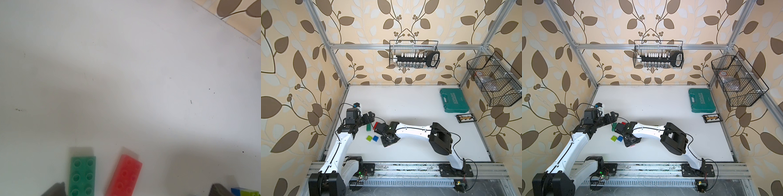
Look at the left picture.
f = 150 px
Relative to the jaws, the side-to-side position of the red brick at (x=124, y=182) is 2.0 cm to the left.
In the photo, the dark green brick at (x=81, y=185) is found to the left of the gripper.
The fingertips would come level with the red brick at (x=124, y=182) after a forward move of 8.0 cm.
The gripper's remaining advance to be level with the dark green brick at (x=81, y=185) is 6.4 cm.
